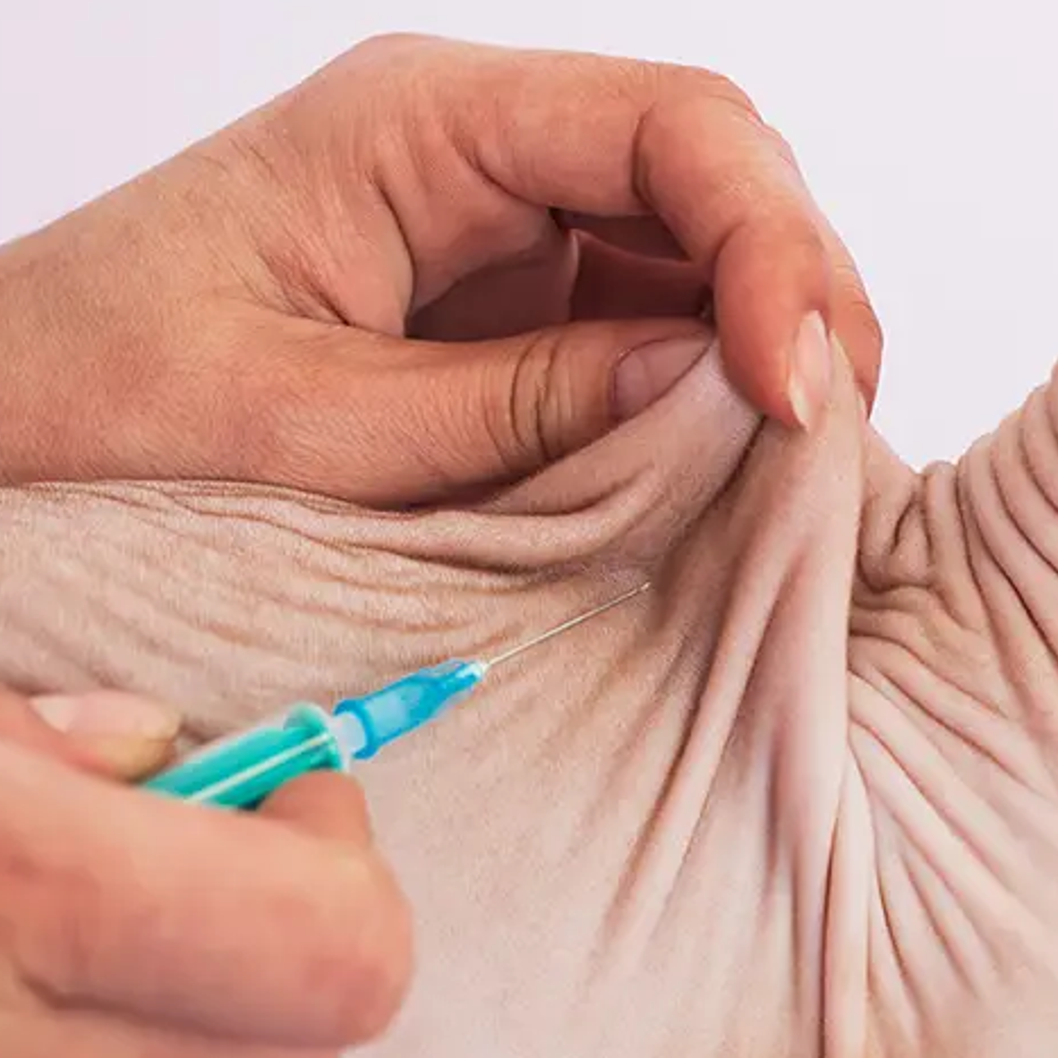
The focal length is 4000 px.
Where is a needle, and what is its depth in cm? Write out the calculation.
Location: (562, 628)
Edges: (483, 667), (651, 585)
Span in pixels = sqrt((651 - 483)^2 + (667 - 585)^2) = 187 px
Real span ≈ 2.5 cm
Distance from the camera = focal length * real span / span in pixels = 4000 * 2.5 / 187 = 53.5 cm
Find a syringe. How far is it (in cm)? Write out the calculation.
Location: (334, 728)
Edges: (150, 789), (651, 587)
Span in pixels = sqrt((651 - 150)^2 + (789 - 587)^2) = 540 px
Real span ≈ 6.7 cm
Distance from the camera = focal length * real span / span in pixels = 4000 * 6.7 / 540 = 49.6 cm
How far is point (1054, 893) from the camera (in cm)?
54.2
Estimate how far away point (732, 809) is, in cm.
54.0
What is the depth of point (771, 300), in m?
0.539
